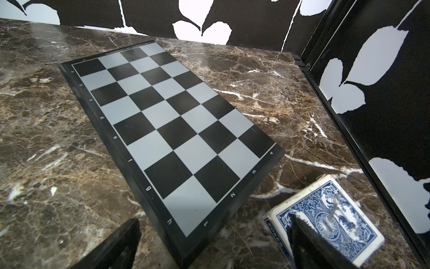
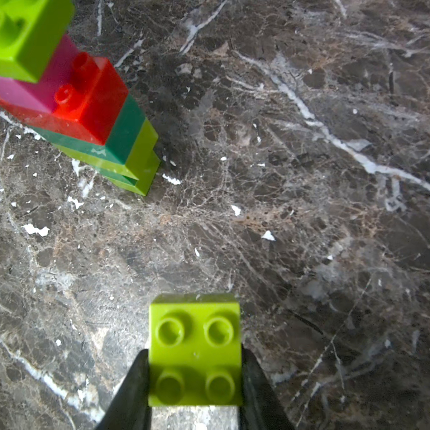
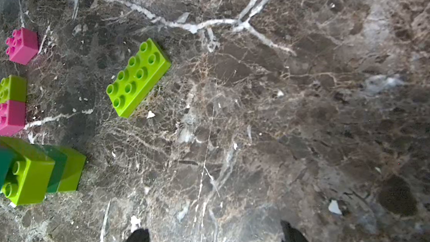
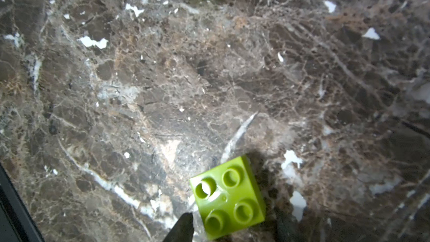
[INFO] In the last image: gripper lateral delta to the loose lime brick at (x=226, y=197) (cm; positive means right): -0.4
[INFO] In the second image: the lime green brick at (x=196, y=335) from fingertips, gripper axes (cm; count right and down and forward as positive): (0.0, -2.0, -0.6)
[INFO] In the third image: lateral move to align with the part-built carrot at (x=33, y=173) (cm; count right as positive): -13.7
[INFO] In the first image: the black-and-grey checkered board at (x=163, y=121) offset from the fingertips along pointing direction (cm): 9.8
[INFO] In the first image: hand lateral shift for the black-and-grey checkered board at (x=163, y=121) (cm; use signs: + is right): -5.8
